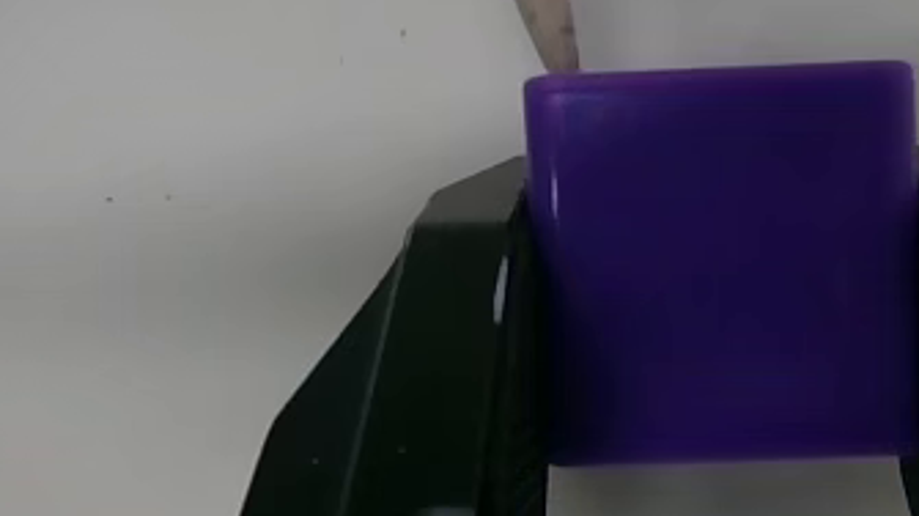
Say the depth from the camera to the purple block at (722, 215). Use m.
roughly 0.08 m

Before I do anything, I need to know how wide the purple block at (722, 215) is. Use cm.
roughly 3 cm

